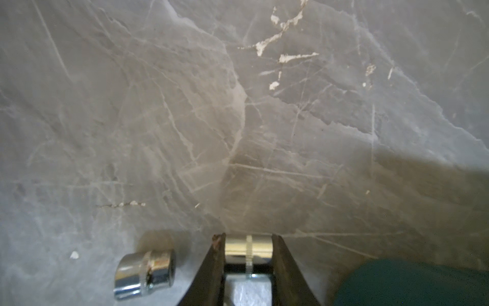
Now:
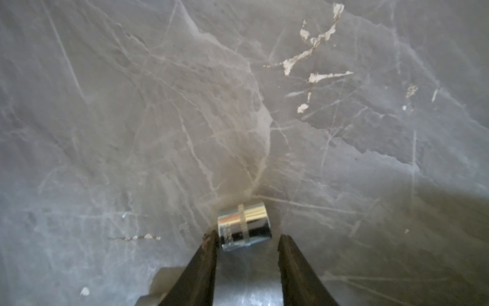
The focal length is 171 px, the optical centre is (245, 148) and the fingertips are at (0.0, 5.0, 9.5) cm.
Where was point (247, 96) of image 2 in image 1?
[223, 75]
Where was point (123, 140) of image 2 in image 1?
[108, 116]
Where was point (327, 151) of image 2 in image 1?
[296, 123]
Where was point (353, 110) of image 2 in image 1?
[319, 87]
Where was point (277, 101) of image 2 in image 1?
[251, 79]
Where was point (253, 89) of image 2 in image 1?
[228, 69]
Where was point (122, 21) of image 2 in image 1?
[104, 6]
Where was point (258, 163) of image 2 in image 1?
[235, 134]
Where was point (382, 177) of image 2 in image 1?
[346, 145]
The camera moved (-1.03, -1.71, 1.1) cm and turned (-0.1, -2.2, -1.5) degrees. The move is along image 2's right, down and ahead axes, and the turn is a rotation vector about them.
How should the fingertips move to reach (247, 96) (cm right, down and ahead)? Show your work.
Same point in image 1: (223, 75)
Lens distortion: small, but non-square pixels can throw off triangulation
Estimated depth ≈ 10.6 cm
Right of the camera ≈ 0.1 cm
Down from the camera ≈ -3.0 cm
From the fingertips = (right, down, depth) − fingertips = (0.1, -3.0, 10.6) − (0.0, 5.0, 9.5) = (0.1, -8.0, 1.1) cm
Is that point where the fingertips would close? no
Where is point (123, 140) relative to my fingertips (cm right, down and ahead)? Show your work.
Same point in image 1: (108, 116)
Lens distortion: small
With the camera's turn undone = (108, 116) rotated by (0.1, 2.2, 1.5) degrees = (119, 113)
Disparity in y = 113 − 140 = -27 px
Pixels from centre = 113 − 148 = -35 px
Depth = (focal length × move down − pixels from centre × move ahead) / disparity = (171 × (-1.71) − (-35) × 1.1) / (-27) = (-292.41 − (-38.5)) / (-27) = -253.91 / (-27) = 9.4 cm
Right of the camera = (x − centre x) × depth / focal length = (123 − 245) × 9.4 / 171 = -6.7 cm
Down from the camera = (y − centre y) × depth / focal length = (140 − 148) × 9.4 / 171 = -0.4 cm
From the fingertips = (right, down, depth) − fingertips = (-6.7, -0.4, 9.4) − (0.0, 5.0, 9.5) = (-6.7, -5.4, -0.1) cm
Is that point where the fingertips would close? no
